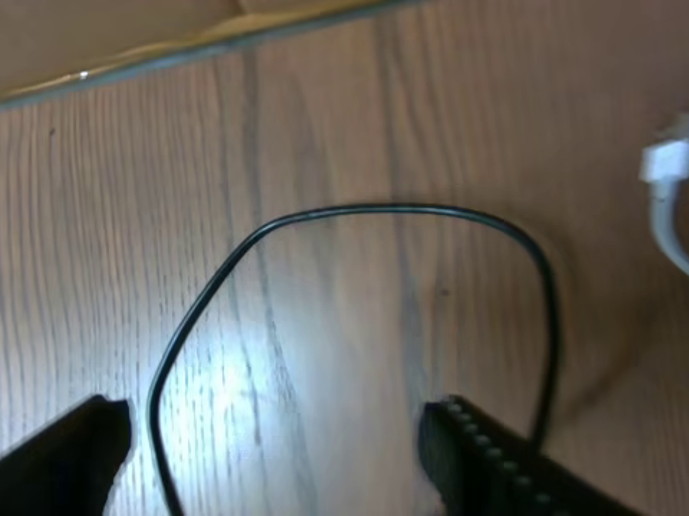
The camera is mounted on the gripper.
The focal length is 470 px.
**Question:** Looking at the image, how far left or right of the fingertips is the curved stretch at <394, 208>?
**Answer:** right: 0.055 metres

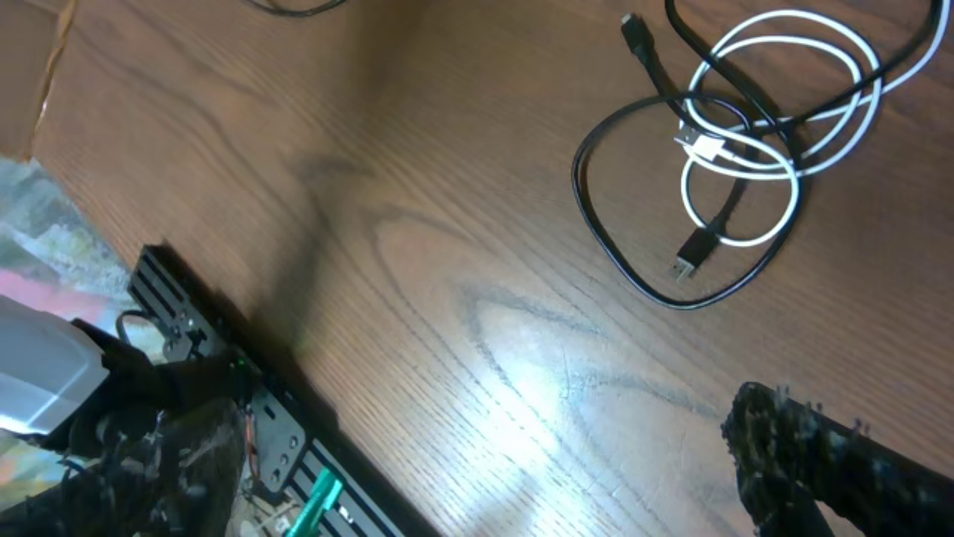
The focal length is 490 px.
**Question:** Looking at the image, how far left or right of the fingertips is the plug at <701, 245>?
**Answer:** right: 0.133 metres

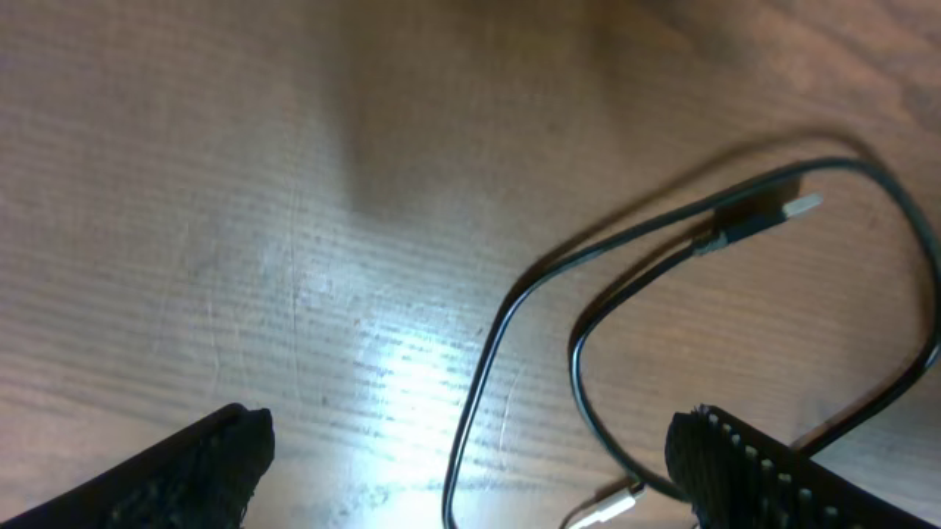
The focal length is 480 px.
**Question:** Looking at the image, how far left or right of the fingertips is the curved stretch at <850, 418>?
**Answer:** right: 0.171 metres

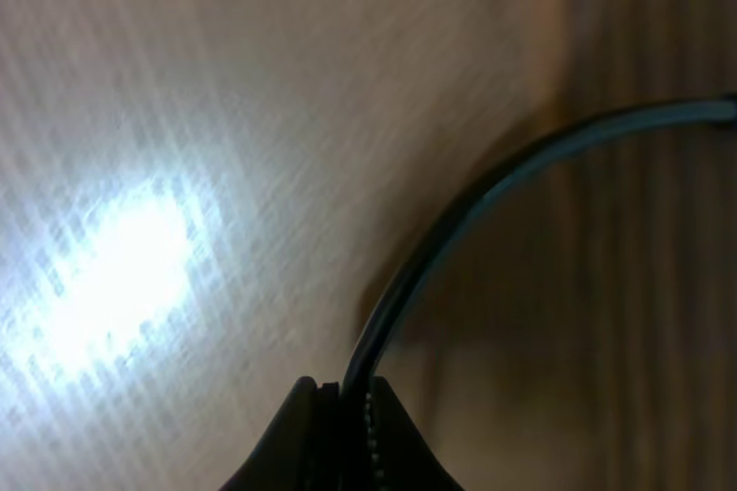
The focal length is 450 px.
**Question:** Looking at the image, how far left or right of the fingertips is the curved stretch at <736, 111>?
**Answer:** right: 0.089 metres

